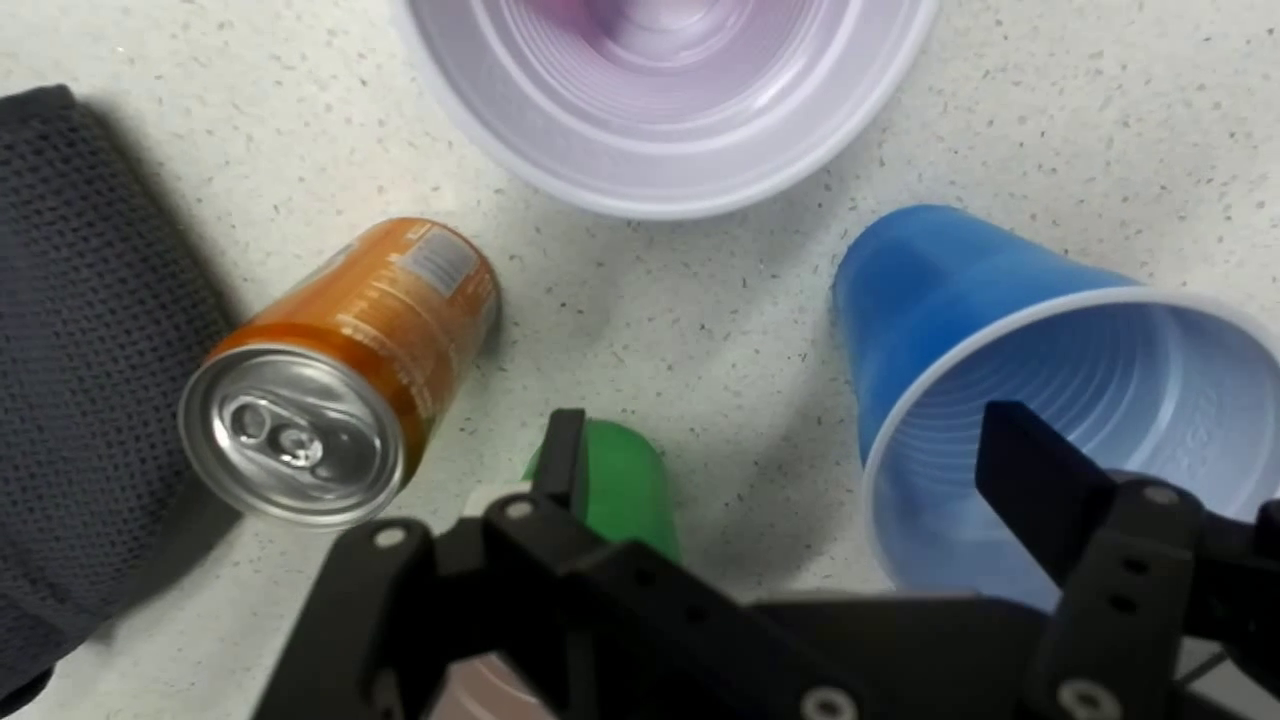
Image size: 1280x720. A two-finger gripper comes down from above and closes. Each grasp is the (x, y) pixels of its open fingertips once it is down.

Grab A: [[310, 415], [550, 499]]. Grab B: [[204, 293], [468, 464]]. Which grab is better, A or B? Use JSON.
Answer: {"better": "B", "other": "finger_hits_object"}

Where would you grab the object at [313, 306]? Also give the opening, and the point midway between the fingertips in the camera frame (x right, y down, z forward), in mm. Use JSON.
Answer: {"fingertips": [[214, 296], [461, 461]], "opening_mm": 77, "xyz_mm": [-82, 6, 201]}

